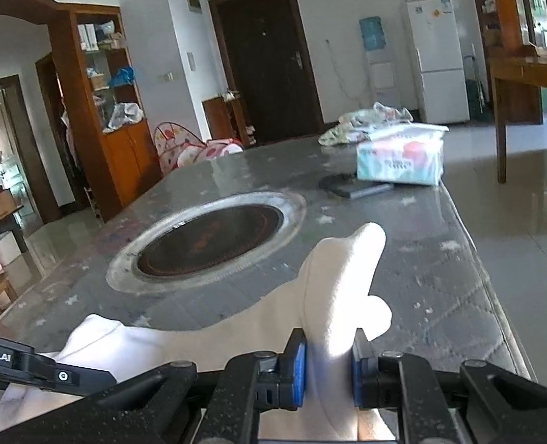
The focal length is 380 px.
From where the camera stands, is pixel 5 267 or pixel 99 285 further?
pixel 5 267

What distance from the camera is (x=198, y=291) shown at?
0.40 meters

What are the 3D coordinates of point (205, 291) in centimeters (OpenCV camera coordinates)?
(-7.4, 7.4, 39.9)

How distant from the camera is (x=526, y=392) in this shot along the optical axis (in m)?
0.06

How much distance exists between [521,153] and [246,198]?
265.8 cm

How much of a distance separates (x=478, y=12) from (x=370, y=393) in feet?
15.44

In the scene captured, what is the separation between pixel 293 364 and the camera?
0.307ft

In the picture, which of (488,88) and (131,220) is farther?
(488,88)

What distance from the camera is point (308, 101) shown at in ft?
14.60

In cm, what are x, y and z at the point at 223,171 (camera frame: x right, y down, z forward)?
(-12.6, -12.6, 92.7)

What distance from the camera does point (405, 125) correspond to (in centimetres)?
50.1

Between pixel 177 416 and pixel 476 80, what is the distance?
14.750 ft

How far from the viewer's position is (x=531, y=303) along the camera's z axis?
3.499 feet

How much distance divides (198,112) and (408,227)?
12.295 ft

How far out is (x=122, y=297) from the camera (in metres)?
0.44

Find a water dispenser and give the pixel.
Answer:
[375, 57]

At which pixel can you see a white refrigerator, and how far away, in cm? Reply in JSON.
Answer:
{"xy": [434, 59], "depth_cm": 342.3}

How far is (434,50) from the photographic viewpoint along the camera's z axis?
3.38 m

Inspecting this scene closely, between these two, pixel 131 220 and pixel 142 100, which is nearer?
pixel 131 220
